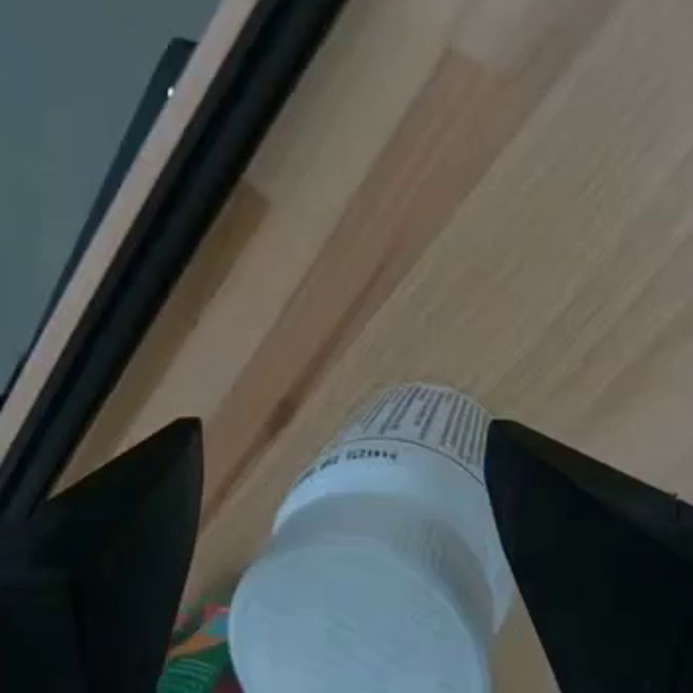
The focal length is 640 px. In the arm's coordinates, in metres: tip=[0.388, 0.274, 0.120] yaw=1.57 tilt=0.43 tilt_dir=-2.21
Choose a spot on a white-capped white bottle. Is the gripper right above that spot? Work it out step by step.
White-capped white bottle: pixel (376, 573)
Where the gripper would land: (387, 426)
Offset right in the image: about 0.006 m
Offset up in the image: about -0.016 m
Image right, in the arm's axes = (cos(yaw), sin(yaw)) = (cos(1.57), sin(1.57)) = (0.001, 1.000)
Image up, in the arm's axes = (-sin(yaw), cos(yaw)) = (-1.000, 0.001)
Move = offset right * image right + offset up * image up = 0.006 * (0.001, 1.000) + (-0.016) * (-1.000, 0.001) = (0.016, 0.006) m
New position = tip + move = (0.388, 0.274) + (0.016, 0.006) = (0.404, 0.280) m
Length of the move = sqrt(0.016^2 + 0.006^2) = 0.017 m
Lined up (within 0.02 m)? 0.017 < 0.02, so yes
